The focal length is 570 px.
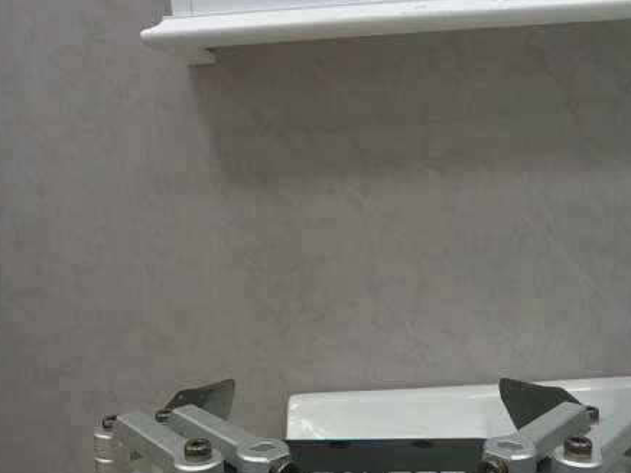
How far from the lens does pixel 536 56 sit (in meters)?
0.57

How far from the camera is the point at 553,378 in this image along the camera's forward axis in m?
0.63

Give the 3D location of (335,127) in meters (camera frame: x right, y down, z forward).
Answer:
(0.021, -0.113, 0.596)

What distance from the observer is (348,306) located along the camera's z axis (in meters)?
0.63

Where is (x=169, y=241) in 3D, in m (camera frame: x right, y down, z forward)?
(-0.159, 0.006, 0.629)

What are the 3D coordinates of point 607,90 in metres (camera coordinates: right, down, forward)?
(0.297, -0.149, 0.572)

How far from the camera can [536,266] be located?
0.61 m

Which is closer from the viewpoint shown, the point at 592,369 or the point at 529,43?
the point at 529,43

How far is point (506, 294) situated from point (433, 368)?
0.378ft

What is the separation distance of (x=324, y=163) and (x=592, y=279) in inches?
12.45

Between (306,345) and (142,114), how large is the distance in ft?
1.00

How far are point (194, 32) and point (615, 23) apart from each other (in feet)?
1.34

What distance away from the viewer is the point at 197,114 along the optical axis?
0.60 metres

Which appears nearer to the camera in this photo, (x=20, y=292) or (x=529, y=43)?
(x=529, y=43)

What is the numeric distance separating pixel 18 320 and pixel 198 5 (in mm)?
415

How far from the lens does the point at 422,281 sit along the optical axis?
0.62 meters

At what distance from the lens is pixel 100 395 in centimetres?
66.7

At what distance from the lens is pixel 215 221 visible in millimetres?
622

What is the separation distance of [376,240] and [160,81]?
0.915 feet

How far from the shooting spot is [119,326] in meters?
0.65
